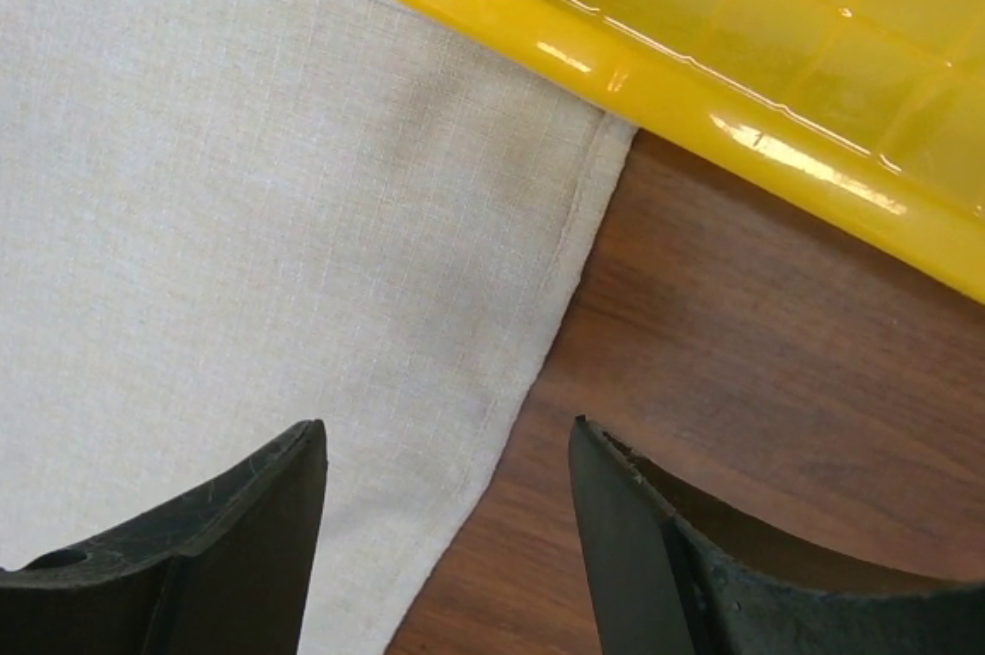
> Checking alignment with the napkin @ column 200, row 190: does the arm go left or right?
left
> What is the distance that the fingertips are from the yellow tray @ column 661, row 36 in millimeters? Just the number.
119
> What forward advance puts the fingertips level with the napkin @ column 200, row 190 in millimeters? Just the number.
99
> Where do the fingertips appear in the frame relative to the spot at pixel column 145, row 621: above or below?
above
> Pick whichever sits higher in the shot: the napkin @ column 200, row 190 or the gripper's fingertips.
the napkin @ column 200, row 190
